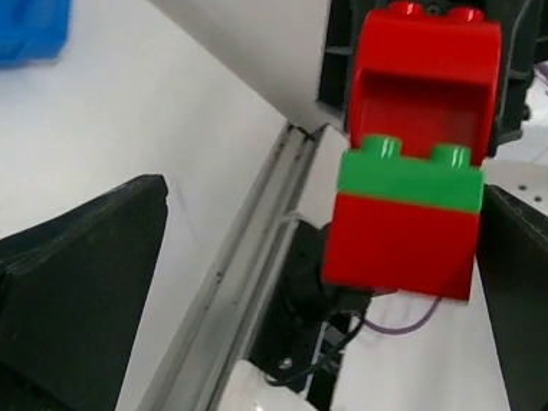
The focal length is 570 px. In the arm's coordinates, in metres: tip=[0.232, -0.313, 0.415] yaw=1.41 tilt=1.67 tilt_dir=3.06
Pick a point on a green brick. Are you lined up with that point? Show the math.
Green brick: at (377, 171)
Going straight down, the gripper lands at: (315, 193)
Error right in the image ≈ -0.003 m
Error up in the image ≈ -0.013 m, ignoring height (the point only appears above the landing spot because of the viewpoint)
Image right, in the arm's axes = (cos(yaw), sin(yaw)) = (cos(1.41), sin(1.41)) = (0.160, 0.987)
Image up, in the arm's axes = (-sin(yaw), cos(yaw)) = (-0.987, 0.160)
Move = error right × image right + error up × image up = -0.003 × (0.160, 0.987) + (-0.013) × (-0.987, 0.160) = (0.012, -0.005) m
New position = tip + move = (0.232, -0.313) + (0.012, -0.005) = (0.244, -0.318) m
Distance to move = √(0.012² + (-0.005)²) = 0.013 m
Lined up (within 0.02 m)? 0.013 < 0.02, so yes
